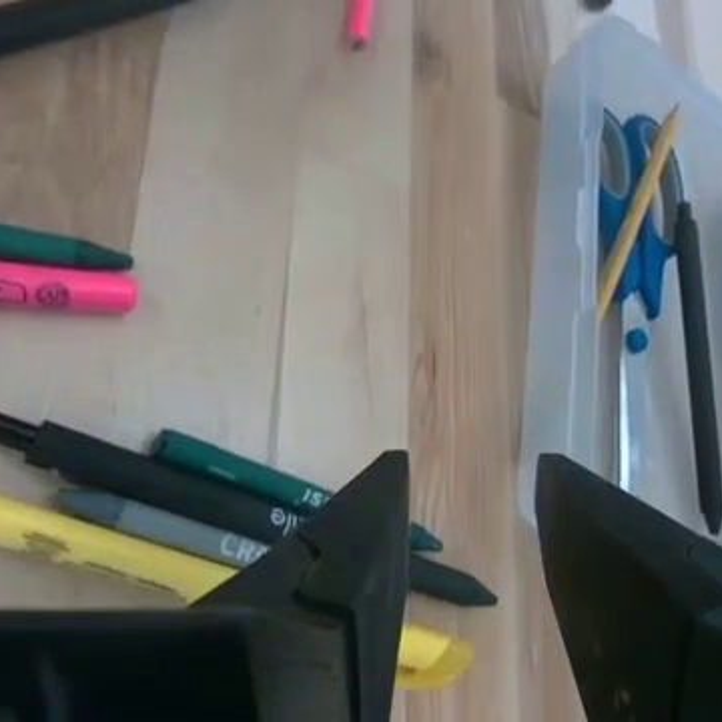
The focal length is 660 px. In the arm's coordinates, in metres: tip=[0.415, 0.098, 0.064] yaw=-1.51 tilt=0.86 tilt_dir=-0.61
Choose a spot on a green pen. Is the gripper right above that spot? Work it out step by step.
Green pen: pixel (281, 488)
Where the gripper would land: (289, 502)
Offset right in the picture ≈ -0.003 m
Offset up in the picture ≈ 0.004 m
Picture right, in the arm's axes = (cos(yaw), sin(yaw)) = (cos(-1.51), sin(-1.51)) = (0.061, -0.998)
Picture up, in the arm's axes = (-sin(yaw), cos(yaw)) = (0.998, 0.061)
Move = offset right × picture right + offset up × picture up = -0.003 × (0.061, -0.998) + 0.004 × (0.998, 0.061) = (0.004, 0.003) m
New position = tip + move = (0.415, 0.098) + (0.004, 0.003) = (0.419, 0.101) m
Length of the move = √(0.004² + 0.003²) = 0.005 m
Lined up (within 0.02 m)? 0.005 < 0.02, so yes
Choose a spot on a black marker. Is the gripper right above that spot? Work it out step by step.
Black marker: pixel (153, 482)
Where the gripper would land: (289, 502)
Offset right in the picture ≈ -0.035 m
Offset up in the picture ≈ 0.003 m
Picture right, in the arm's axes = (cos(yaw), sin(yaw)) = (cos(-1.51), sin(-1.51)) = (0.061, -0.998)
Picture up, in the arm's axes = (-sin(yaw), cos(yaw)) = (0.998, 0.061)
Move = offset right × picture right + offset up × picture up = -0.035 × (0.061, -0.998) + 0.003 × (0.998, 0.061) = (0.001, 0.035) m
New position = tip + move = (0.415, 0.098) + (0.001, 0.035) = (0.416, 0.133) m
Length of the move = √(0.001² + 0.035²) = 0.035 m
Lined up (within 0.02 m)? 0.035 ≥ 0.02, so no
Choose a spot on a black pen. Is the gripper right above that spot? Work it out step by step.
Black pen: pixel (696, 341)
Where the gripper would land: (289, 502)
Offset right in the picture ≈ 0.181 m
Offset up in the picture ≈ 0.075 m
Picture right, in the arm's axes = (cos(yaw), sin(yaw)) = (cos(-1.51), sin(-1.51)) = (0.061, -0.998)
Picture up, in the arm's axes = (-sin(yaw), cos(yaw)) = (0.998, 0.061)
Move = offset right × picture right + offset up × picture up = 0.181 × (0.061, -0.998) + 0.075 × (0.998, 0.061) = (0.086, -0.176) m
New position = tip + move = (0.415, 0.098) + (0.086, -0.176) = (0.501, -0.078) m
Length of the move = √(0.086² + (-0.176)²) = 0.196 m
Lined up (within 0.02 m)? 0.196 ≥ 0.02, so no
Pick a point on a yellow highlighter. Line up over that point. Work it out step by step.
Yellow highlighter: pixel (153, 552)
Where the gripper would land: (289, 502)
Offset right in the picture ≈ -0.033 m
Offset up in the picture ≈ -0.012 m
Picture right, in the arm's axes = (cos(yaw), sin(yaw)) = (cos(-1.51), sin(-1.51)) = (0.061, -0.998)
Picture up, in the arm's axes = (-sin(yaw), cos(yaw)) = (0.998, 0.061)
Move = offset right × picture right + offset up × picture up = -0.033 × (0.061, -0.998) + (-0.012) × (0.998, 0.061) = (-0.014, 0.032) m
New position = tip + move = (0.415, 0.098) + (-0.014, 0.032) = (0.401, 0.130) m
Length of the move = √((-0.014)² + 0.032²) = 0.035 m
Already lined up (within 0.02 m)? 0.035 ≥ 0.02, so no
